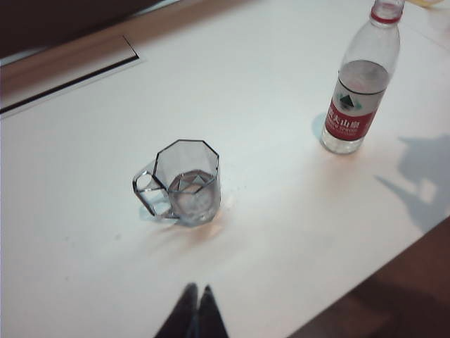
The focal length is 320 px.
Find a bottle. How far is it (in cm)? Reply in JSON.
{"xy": [360, 80], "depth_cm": 39.1}
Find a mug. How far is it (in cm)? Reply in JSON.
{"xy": [184, 182], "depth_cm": 46.5}
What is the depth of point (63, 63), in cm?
66.7
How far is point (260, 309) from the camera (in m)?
0.39
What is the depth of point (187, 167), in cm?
44.2
